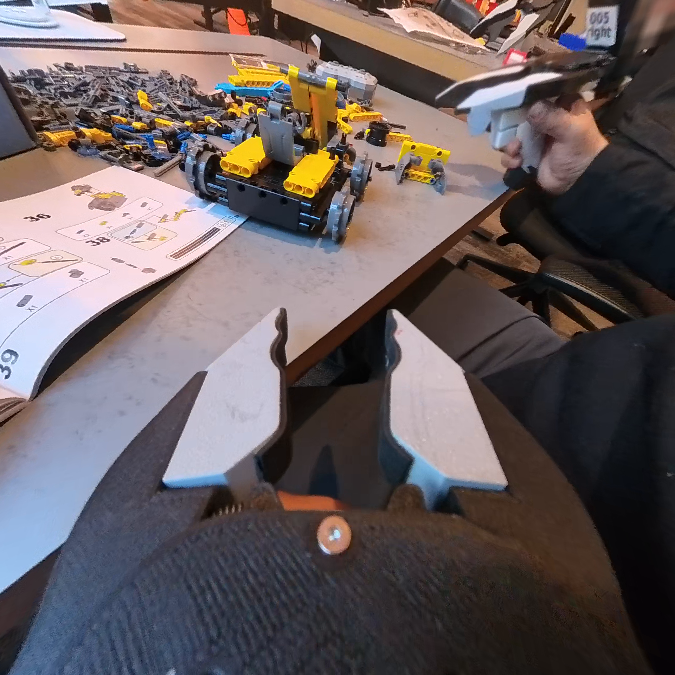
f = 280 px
The photo places the point at [111, 326] at a depth of 14.9 centimeters.
Measured point to point, the point at [461, 385] and the point at [103, 399] are 14.9 centimeters apart.
The point at [461, 385] lies at roughly 8.7 centimeters from the camera.
